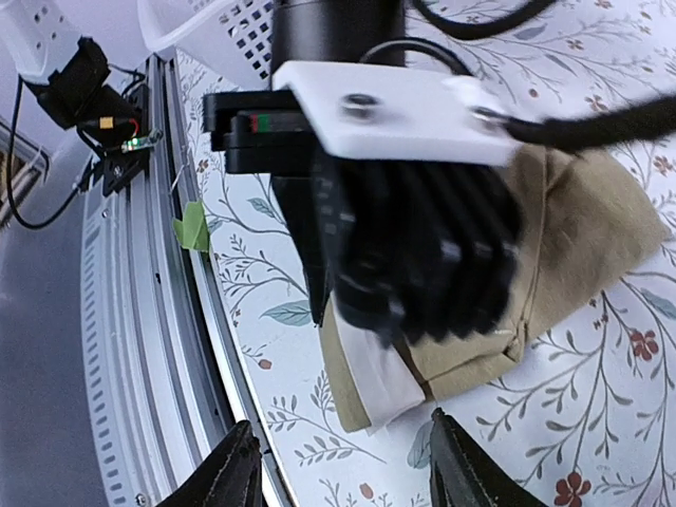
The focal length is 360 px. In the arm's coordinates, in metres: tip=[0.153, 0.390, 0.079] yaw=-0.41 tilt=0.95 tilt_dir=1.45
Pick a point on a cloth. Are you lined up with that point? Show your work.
Cloth: pixel (593, 226)
Going straight down, the gripper lands at: (401, 425)
Gap right in the picture ≈ 0.104 m
Gap up in the picture ≈ 0.077 m
Picture right, in the arm's axes = (cos(yaw), sin(yaw)) = (cos(-0.41), sin(-0.41)) = (0.917, -0.399)
Picture up, in the arm's axes = (-sin(yaw), cos(yaw)) = (0.399, 0.917)
Move = gap right × picture right + gap up × picture up = 0.104 × (0.917, -0.399) + 0.077 × (0.399, 0.917) = (0.126, 0.029) m
Target = tip + move = (0.153, 0.390) + (0.126, 0.029) = (0.279, 0.419) m
Distance to move = √(0.126² + 0.029²) = 0.129 m
Lined up (within 0.02 m)? 0.129 ≥ 0.02, so no
